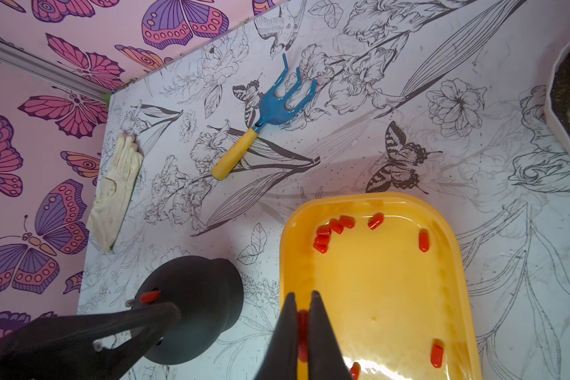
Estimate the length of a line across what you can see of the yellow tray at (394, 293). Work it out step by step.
True span ≈ 16.4 cm
Edge pixels: (280, 286), (466, 286)
Apparent span = 466 - 280 = 186 px
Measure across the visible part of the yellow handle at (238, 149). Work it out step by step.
True span ≈ 9.7 cm
Edge pixels: (215, 177), (254, 131)
Apparent span = √((254 - 215)² + (177 - 131)²) = 60 px
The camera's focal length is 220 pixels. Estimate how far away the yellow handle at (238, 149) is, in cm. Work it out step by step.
Depth = focal length × true span / apparent span = 220 × 9.7 / 60 = 35.6 cm
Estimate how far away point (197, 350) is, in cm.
26.6
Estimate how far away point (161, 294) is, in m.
0.256
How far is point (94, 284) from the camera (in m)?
0.525
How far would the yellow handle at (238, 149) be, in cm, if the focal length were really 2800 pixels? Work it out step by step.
Depth = focal length × true span / apparent span = 2800 × 9.7 / 60 = 452.7 cm
